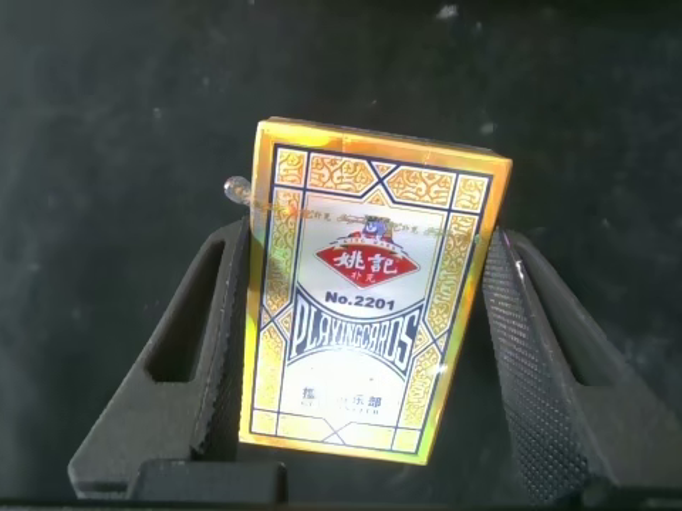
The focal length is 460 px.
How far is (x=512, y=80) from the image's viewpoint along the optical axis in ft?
0.605

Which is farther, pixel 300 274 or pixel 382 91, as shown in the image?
pixel 382 91

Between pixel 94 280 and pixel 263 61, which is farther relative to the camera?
pixel 94 280

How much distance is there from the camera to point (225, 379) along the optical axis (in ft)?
0.307

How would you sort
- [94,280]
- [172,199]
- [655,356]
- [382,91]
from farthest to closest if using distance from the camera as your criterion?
[94,280]
[172,199]
[382,91]
[655,356]

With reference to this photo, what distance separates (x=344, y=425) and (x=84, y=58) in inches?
13.32

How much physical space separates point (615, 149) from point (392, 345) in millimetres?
108

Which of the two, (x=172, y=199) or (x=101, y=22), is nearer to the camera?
(x=172, y=199)

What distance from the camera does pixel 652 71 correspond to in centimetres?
16.1

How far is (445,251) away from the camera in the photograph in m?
0.130

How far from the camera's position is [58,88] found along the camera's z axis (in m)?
0.355

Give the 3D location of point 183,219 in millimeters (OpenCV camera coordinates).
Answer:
(-95, -22, 276)

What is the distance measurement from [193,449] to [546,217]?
15.0 cm

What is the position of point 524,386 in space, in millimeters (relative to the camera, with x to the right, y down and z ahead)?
(41, 30, 104)

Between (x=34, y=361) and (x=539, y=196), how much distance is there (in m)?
0.370

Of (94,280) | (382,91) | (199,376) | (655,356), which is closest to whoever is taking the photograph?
(199,376)

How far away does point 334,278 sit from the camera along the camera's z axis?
133 mm

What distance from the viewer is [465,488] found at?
0.607 feet

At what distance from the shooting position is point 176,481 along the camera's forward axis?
6.6 cm

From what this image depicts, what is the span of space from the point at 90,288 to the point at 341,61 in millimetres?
232

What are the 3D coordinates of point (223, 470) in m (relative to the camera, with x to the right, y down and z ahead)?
(-0.017, 0.032, 0.067)

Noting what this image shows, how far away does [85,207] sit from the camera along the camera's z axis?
12.91 inches

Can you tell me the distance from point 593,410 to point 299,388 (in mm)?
84
